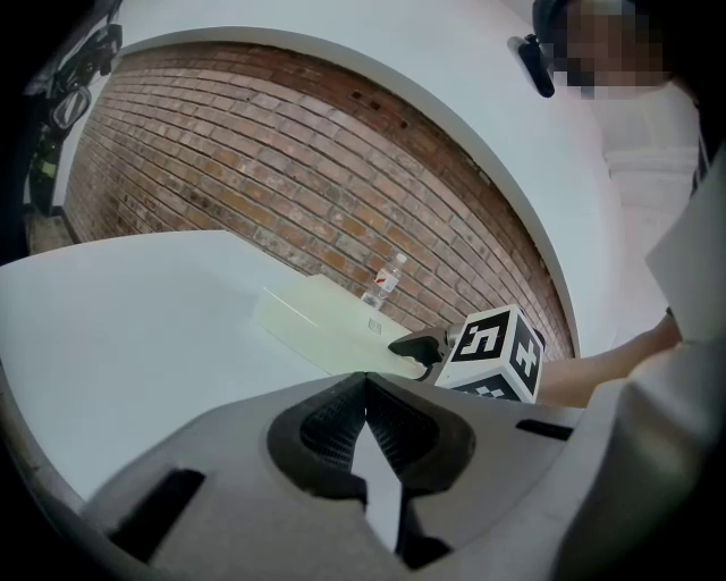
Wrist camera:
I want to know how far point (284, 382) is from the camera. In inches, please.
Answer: About 7.4 inches.
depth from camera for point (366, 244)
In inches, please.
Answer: Roughly 21.6 inches.
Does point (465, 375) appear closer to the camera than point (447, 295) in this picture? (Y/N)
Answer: Y.
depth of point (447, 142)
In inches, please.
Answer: Point (447, 142) sits about 18.5 inches away.
